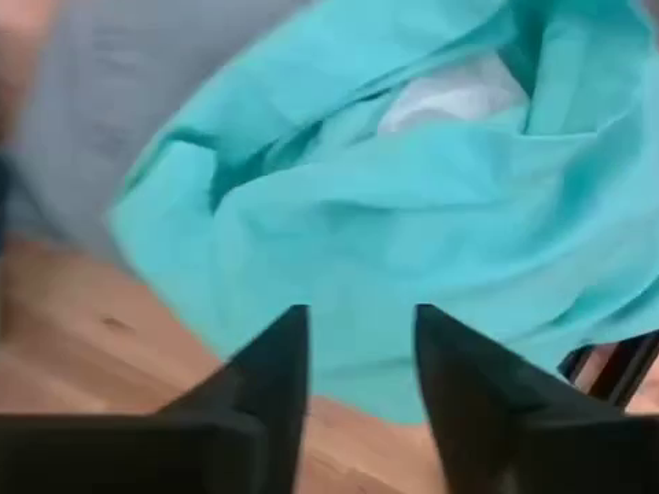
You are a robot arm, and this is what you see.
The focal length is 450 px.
Query: Could you check which is nearer to the camera, point x=229, y=380 or point x=18, y=25? Tell me briefly.
Result: Point x=229, y=380 is nearer.
Query: Is point x=602, y=475 out past 10 cm from the camera? Yes or no?
Result: no
Query: How far back from the lens is point x=15, y=373? [centimeters] A rough figure will do. Tell me briefly.
Result: It's 31 cm away.
Query: For my depth test, please say which of point x=363, y=59 and point x=114, y=28 is the farther object. Tell me briefly.
Result: Point x=114, y=28 is more distant.
Query: How far from the camera would you say point x=110, y=51 is? [centimeters] A rough figure will do. Tell me briefly.
Result: Estimated at 27 cm.
Query: Please determine how far apart point x=110, y=51 and point x=15, y=373 are. [centimeters] A rough figure will do. Tell me briefly.
Result: The distance is about 23 cm.
